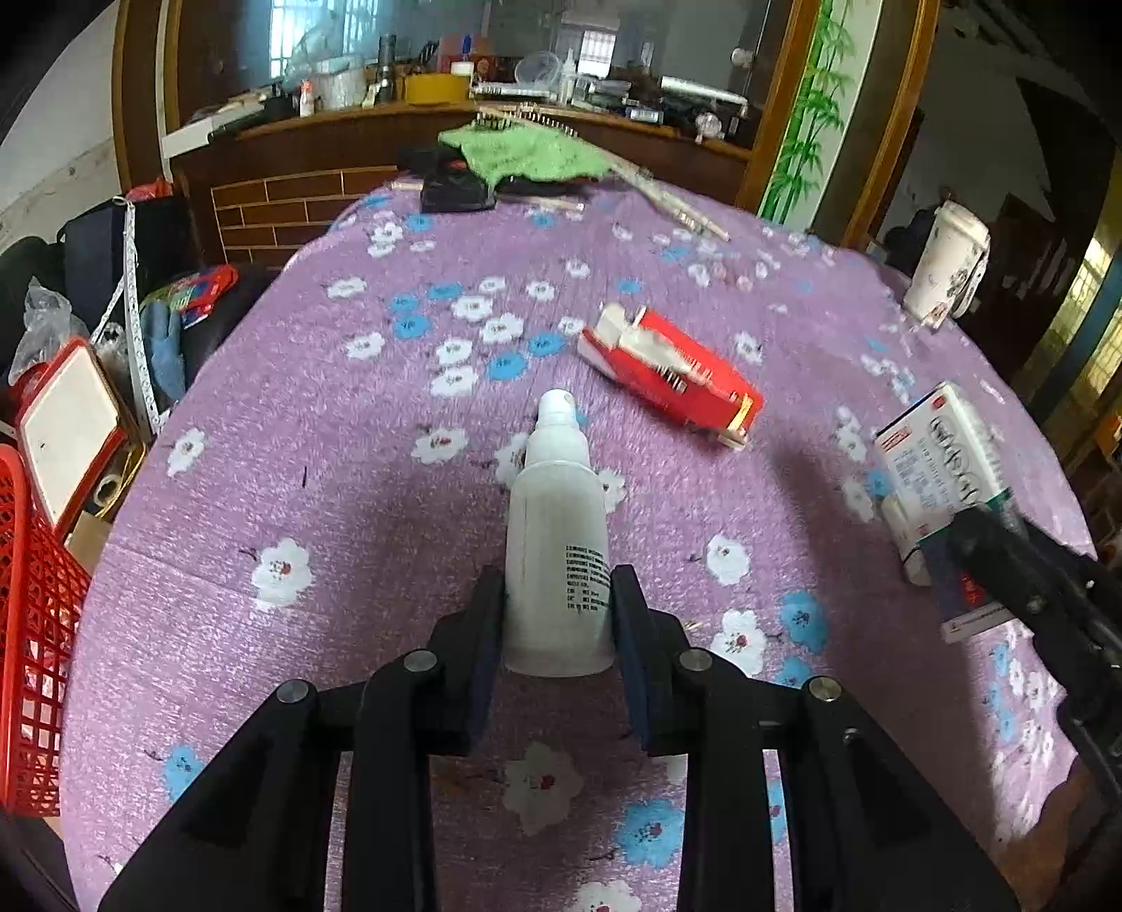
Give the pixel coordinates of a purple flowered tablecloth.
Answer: (351, 491)
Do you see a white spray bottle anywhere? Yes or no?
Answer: yes
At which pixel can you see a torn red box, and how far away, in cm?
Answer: (669, 379), 16.4 cm
